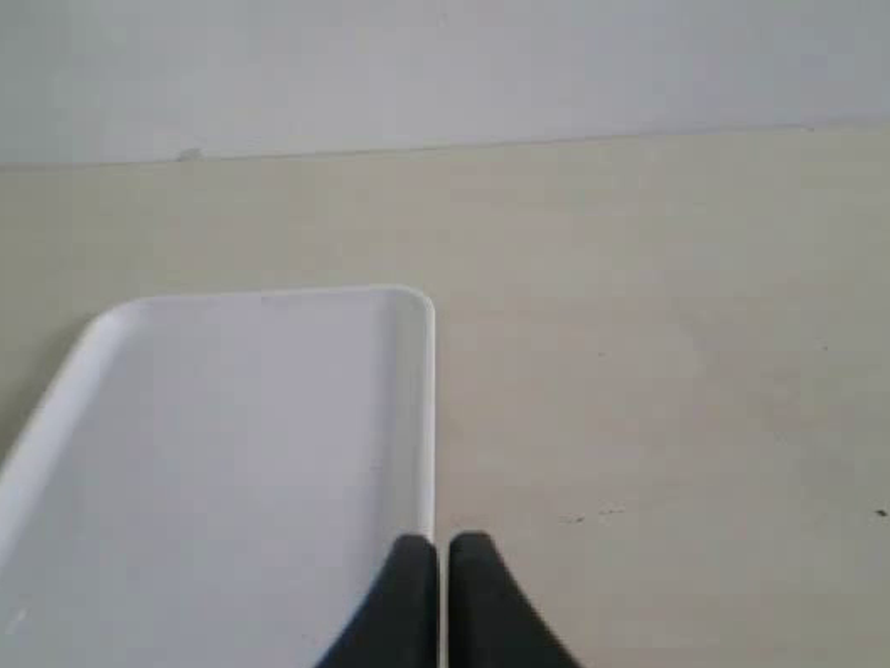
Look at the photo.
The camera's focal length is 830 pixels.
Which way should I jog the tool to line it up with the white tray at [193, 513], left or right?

Left.

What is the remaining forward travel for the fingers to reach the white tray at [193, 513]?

Close to 0.236 meters.

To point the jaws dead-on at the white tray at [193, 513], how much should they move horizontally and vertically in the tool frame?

Shift 0.114 meters left and 0.124 meters down.

